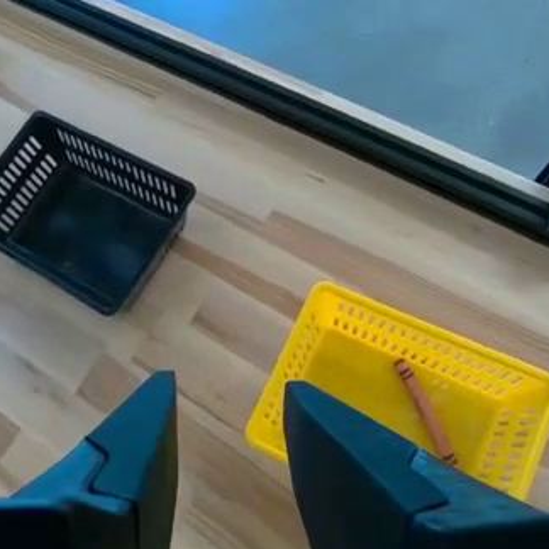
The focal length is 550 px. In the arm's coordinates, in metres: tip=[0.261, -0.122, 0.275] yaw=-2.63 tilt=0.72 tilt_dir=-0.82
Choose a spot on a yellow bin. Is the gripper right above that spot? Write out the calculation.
Yellow bin: at (497, 397)
Where the gripper would land: (294, 469)
Error right in the image ≈ 0.135 m
Error up in the image ≈ 0.044 m
Image right, in the arm's axes = (cos(yaw), sin(yaw)) = (cos(-2.63), sin(-2.63)) = (-0.872, -0.490)
Image up, in the arm's axes = (-sin(yaw), cos(yaw)) = (0.490, -0.872)
Move = error right × image right + error up × image up = 0.135 × (-0.872, -0.490) + 0.044 × (0.490, -0.872) = (-0.096, -0.105) m
New position = tip + move = (0.261, -0.122) + (-0.096, -0.105) = (0.165, -0.227) m
Length of the move = √((-0.096)² + (-0.105)²) = 0.142 m
Lined up (within 0.02 m)? 0.142 ≥ 0.02, so no
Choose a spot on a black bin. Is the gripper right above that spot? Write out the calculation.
Black bin: at (75, 205)
Where the gripper would land: (294, 469)
Error right in the image ≈ -0.169 m
Error up in the image ≈ 0.212 m
Image right, in the arm's axes = (cos(yaw), sin(yaw)) = (cos(-2.63), sin(-2.63)) = (-0.872, -0.490)
Image up, in the arm's axes = (-sin(yaw), cos(yaw)) = (0.490, -0.872)
Move = error right × image right + error up × image up = -0.169 × (-0.872, -0.490) + 0.212 × (0.490, -0.872) = (0.251, -0.102) m
New position = tip + move = (0.261, -0.122) + (0.251, -0.102) = (0.512, -0.224) m
Length of the move = √(0.251² + (-0.102)²) = 0.271 m
Lined up (within 0.02 m)? 0.271 ≥ 0.02, so no
